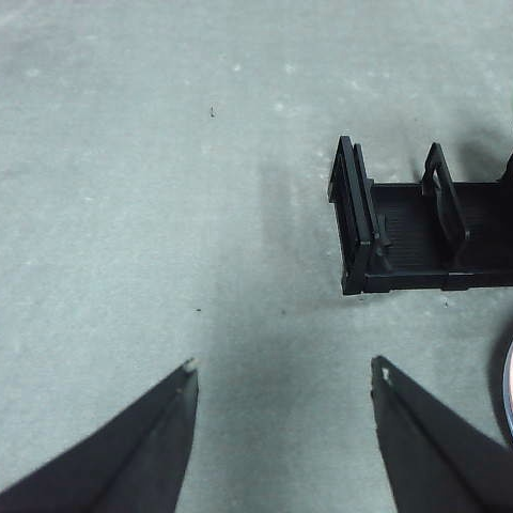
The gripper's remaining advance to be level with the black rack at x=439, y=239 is 32 cm.
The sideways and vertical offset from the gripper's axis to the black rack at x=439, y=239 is 14 cm to the right and 7 cm down.
